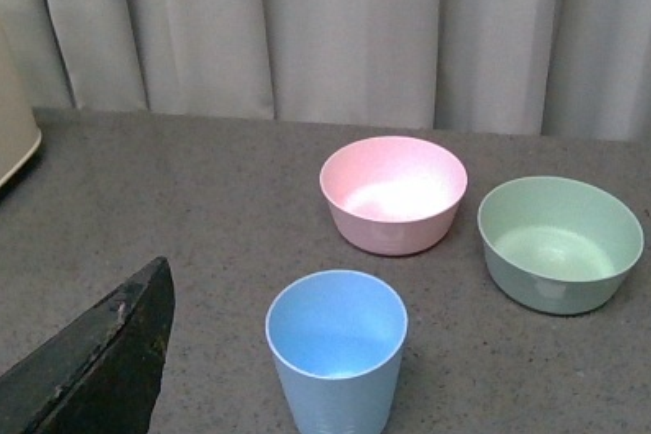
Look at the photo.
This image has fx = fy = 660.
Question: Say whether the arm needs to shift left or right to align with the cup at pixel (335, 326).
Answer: left

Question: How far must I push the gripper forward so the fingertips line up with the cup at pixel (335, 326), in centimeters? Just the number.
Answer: 21.1

